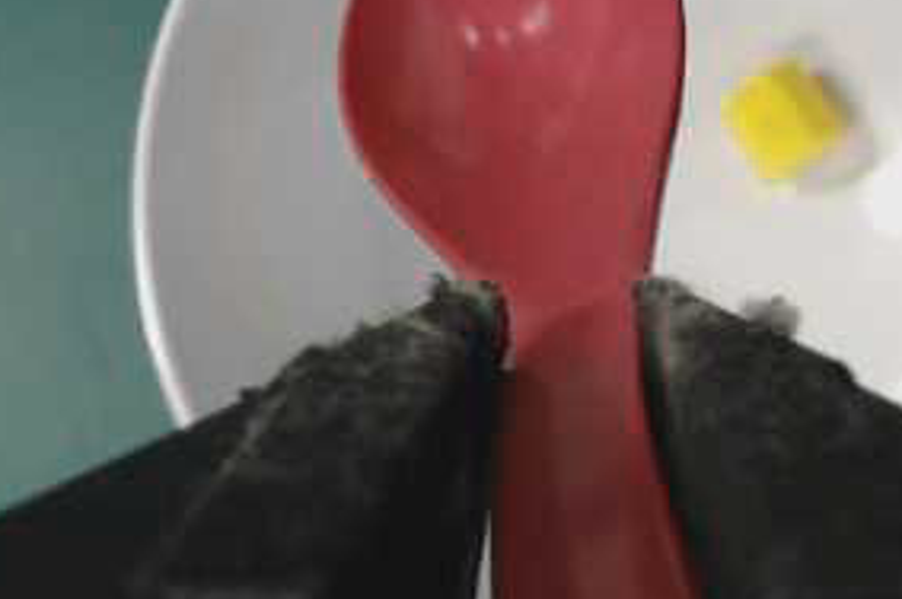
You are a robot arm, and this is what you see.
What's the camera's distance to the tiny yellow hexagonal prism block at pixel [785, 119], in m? Looks like 0.317 m.
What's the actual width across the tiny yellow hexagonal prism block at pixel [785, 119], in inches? Close to 0.6 in.
